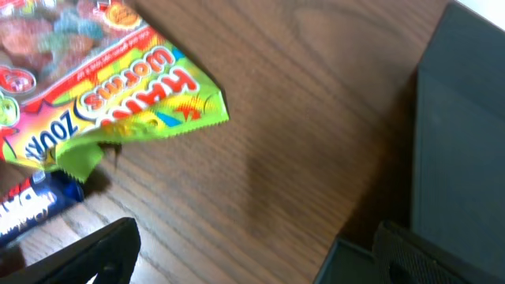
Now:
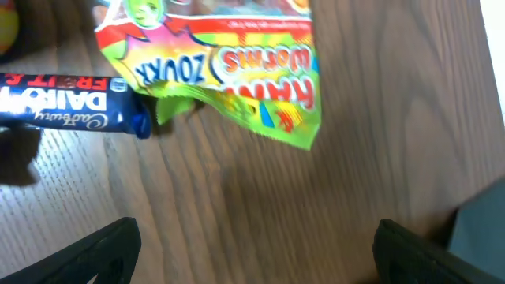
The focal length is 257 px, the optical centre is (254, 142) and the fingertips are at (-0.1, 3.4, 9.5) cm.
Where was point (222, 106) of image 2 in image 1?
[116, 137]
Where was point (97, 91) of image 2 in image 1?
[24, 189]
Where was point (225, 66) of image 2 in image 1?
[91, 107]
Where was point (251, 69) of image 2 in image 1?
[116, 94]
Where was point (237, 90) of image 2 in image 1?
[112, 117]
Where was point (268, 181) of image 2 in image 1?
[215, 168]
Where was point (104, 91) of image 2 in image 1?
[29, 186]
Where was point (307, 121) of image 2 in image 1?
[209, 98]
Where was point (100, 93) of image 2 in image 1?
[27, 189]
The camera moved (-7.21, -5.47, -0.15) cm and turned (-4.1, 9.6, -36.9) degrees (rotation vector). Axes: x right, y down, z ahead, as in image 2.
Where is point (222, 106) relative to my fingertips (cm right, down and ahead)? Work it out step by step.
In image 1: (116, 137)
Lens distortion: small
Corrected for the turn = (116, 137) rotated by (4.1, -9.6, 36.9) degrees = (97, 11)
Parallax in x = 97 − 222 = -125 px
Pixels from centre = 97 − 254 = -157 px
Depth = (focal length × move right − pixels from centre × move ahead) ÷ parallax = (257 × (-7.21) − (-157) × (-0.15)) ÷ (-125) = (-1852.97 − 23.55) ÷ (-125) = -1876.52 ÷ (-125) = 15.0 cm
Right of the camera = (x − centre x) × depth ÷ focal length = (222 − 254) × 15.0 ÷ 257 = -1.9 cm
Down from the camera = (y − centre y) × depth ÷ focal length = (106 − 142) × 15.0 ÷ 257 = -2.1 cm
Offset = (right, down, depth) − fingertips = (-1.9, -2.1, 15.0) − (-0.1, 3.4, 9.5) = (-1.8, -5.5, 5.5) cm
Between the fingers? no
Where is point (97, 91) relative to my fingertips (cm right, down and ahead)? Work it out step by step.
In image 1: (24, 189)
Lens distortion: small
Corrected for the turn = (24, 189) rotated by (4.1, -9.6, 36.9) degrees = (-40, -14)
Parallax in x = -40 − 97 = -137 px
Pixels from centre = -40 − 254 = -294 px
Depth = (focal length × move right − pixels from centre × move ahead) ÷ parallax = (257 × (-7.21) − (-294) × (-0.15)) ÷ (-137) = (-1852.97 − 44.1) ÷ (-137) = -1897.07 ÷ (-137) = 13.8 cm
Right of the camera = (x − centre x) × depth ÷ focal length = (97 − 254) × 13.8 ÷ 257 = -8.4 cm
Down from the camera = (y − centre y) × depth ÷ focal length = (91 − 142) × 13.8 ÷ 257 = -2.7 cm
Offset = (right, down, depth) − fingertips = (-8.4, -2.7, 13.8) − (-0.1, 3.4, 9.5) = (-8.3, -6.1, 4.3) cm
Between the fingers? no
